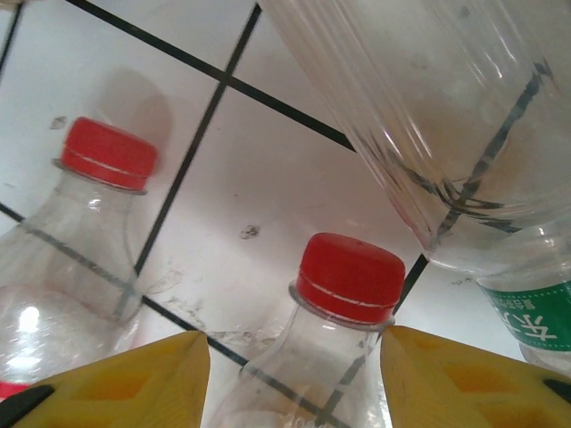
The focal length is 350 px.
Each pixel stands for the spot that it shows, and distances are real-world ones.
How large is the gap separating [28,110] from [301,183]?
0.129 metres

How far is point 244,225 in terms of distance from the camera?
0.142 meters

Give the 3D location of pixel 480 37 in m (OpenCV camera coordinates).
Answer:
(0.066, -0.061, 0.118)

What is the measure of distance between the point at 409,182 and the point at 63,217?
0.415 ft

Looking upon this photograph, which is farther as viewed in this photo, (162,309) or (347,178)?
(162,309)

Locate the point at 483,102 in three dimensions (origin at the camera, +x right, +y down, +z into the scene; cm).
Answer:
(6.8, -4.0, 12.0)

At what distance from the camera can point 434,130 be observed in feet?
0.407

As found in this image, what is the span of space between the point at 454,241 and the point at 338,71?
7.5 cm

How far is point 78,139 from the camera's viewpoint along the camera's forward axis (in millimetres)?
118

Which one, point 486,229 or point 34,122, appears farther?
point 34,122

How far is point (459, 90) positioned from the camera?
0.398ft

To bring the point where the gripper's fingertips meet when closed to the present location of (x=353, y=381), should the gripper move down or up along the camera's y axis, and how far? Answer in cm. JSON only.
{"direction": "down", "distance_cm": 2.8}

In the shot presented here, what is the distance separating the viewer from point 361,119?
0.423ft

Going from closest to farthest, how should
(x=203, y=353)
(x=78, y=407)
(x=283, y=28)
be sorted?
1. (x=78, y=407)
2. (x=203, y=353)
3. (x=283, y=28)

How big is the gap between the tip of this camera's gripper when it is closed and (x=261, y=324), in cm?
5.5

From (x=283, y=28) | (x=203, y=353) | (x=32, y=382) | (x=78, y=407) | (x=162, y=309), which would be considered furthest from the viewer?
(x=162, y=309)

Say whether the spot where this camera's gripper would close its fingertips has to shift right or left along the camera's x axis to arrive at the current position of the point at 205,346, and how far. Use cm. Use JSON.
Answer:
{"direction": "left", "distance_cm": 2.3}

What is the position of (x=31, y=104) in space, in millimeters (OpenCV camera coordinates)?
(-114, -51, 157)

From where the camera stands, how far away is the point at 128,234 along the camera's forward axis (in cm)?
15.3

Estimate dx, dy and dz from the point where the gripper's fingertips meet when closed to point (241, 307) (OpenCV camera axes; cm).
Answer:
(-2.0, 0.3, 5.3)

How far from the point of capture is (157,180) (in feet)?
0.486

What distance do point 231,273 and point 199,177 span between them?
0.041 metres

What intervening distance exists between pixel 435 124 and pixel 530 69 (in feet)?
0.111

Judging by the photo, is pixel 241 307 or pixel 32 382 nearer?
pixel 32 382

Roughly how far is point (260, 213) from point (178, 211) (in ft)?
0.116

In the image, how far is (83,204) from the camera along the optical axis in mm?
127

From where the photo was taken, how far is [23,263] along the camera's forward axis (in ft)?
0.398
